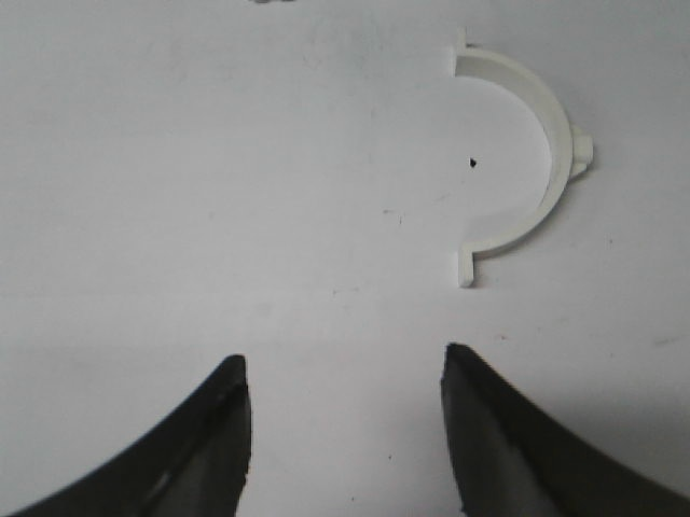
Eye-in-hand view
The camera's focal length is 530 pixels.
What's the distance to the point at (138,148) from the camera position?
[1] 216 mm [2] 347 mm
2
What's the distance to the point at (631,149) from the camera position?
[1] 2190 mm [2] 597 mm [3] 312 mm [4] 1144 mm
3
What's the distance to the point at (119,392) from the camera position?
[1] 309 mm [2] 147 mm
1
What's the distance to the point at (590,385) from the camera position?
[1] 135 mm [2] 282 mm
2
What's the distance to the point at (214,341) from the camera position?
[1] 505 mm [2] 191 mm [3] 820 mm [4] 311 mm
4
What's the distance to the point at (208,349) from the camera position?
[1] 443 mm [2] 217 mm [3] 310 mm [4] 633 mm
3
Can you tell if the point at (419,438) is more than 670 mm away from the camera?
[1] No [2] Yes
1
